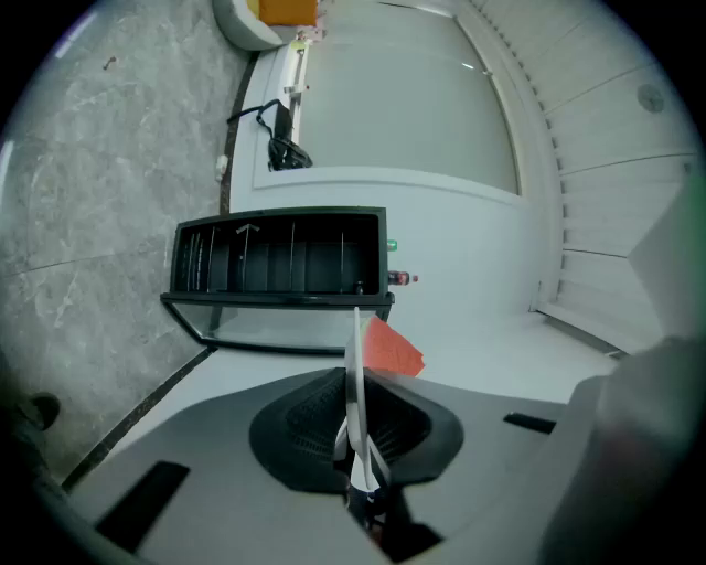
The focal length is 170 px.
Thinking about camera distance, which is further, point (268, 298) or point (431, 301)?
point (431, 301)

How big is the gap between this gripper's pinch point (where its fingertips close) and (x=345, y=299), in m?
0.498

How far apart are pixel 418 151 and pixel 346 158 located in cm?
54.0

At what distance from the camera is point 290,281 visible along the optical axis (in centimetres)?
93.3

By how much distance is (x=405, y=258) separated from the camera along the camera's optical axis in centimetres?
104.5

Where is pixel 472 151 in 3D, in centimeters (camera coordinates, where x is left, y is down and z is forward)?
(-100.5, -112.1, 101.0)

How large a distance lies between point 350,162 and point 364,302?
1018 mm

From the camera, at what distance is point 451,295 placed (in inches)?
42.63

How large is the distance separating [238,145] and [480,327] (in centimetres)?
227.9

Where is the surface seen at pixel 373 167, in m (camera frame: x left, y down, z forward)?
(-0.129, -0.773, 0.968)

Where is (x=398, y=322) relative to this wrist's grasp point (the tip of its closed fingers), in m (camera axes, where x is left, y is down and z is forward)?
(-0.295, 0.210, 0.978)

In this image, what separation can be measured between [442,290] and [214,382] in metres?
1.476

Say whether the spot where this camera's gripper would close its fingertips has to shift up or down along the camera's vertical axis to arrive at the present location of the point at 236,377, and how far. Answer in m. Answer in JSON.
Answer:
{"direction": "down", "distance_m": 0.431}

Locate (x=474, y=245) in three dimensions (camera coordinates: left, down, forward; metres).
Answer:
(-0.886, -0.282, 1.050)

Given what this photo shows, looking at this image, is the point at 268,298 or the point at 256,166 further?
the point at 256,166

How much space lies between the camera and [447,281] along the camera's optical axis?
1.071 metres

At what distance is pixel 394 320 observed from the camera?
1.087 m

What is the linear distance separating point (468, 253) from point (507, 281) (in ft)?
1.655

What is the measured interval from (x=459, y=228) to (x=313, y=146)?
1.228 metres

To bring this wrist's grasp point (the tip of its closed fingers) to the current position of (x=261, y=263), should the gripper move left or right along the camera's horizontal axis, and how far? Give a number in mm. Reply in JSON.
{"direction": "left", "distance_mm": 569}

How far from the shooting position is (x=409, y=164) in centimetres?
101.6

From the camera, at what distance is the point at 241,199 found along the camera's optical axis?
989mm

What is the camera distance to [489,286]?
1.093m

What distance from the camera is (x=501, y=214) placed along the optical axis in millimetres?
1017
